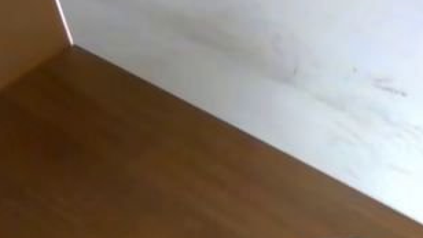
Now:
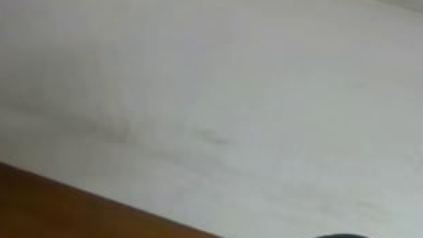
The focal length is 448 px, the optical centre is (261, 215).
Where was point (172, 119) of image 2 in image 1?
[347, 61]
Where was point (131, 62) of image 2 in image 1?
out of view
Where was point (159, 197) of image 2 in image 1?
[312, 144]
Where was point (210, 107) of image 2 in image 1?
[393, 52]
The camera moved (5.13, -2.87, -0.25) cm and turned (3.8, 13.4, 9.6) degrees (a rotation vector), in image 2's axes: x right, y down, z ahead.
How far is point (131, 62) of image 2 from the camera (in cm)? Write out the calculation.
Match in image 1: out of view, so can't triangulate
Depth ≈ 45.5 cm
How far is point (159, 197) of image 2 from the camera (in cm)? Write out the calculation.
Match in image 1: (312, 144)
Lens distortion: small
Without the rotation = (312, 144) rotated by (-3.8, -13.4, -9.6) degrees = (197, 175)
Disparity in x = 197 - 159 = 38 px
Pixels from centre = 197 - 261 = -64 px
Depth = (focal length * move right - pixels from centre * move ahead) / disparity = (448 * 5.13 - (-64) * (-0.25)) / 38 = (2298.24 - 16) / 38 = 2282.24 / 38 = 60.1 cm
